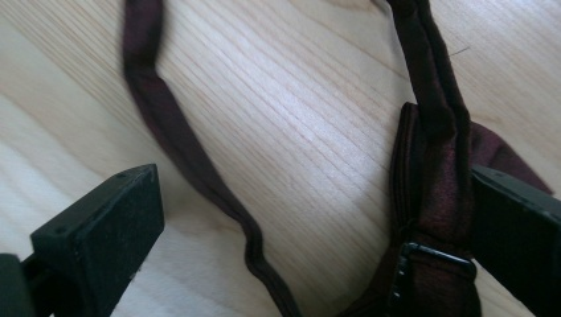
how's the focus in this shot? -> soft, blurry toward the left
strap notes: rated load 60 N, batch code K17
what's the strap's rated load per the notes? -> The strap is rated for 60 N.
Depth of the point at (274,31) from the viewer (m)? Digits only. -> 0.103
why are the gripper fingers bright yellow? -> They aren't yellow, the gripper fingers are black.
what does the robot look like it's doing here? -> handling a fabric strap
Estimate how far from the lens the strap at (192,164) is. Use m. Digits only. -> 0.099
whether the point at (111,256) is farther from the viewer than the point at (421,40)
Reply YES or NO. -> NO
